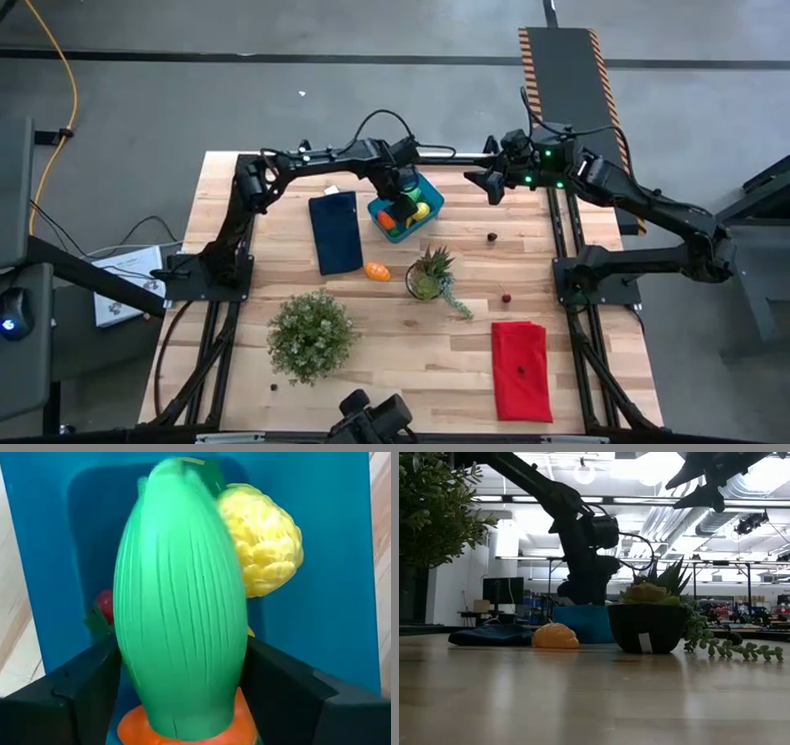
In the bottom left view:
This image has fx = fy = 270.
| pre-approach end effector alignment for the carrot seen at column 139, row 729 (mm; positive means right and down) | -19, +47 |
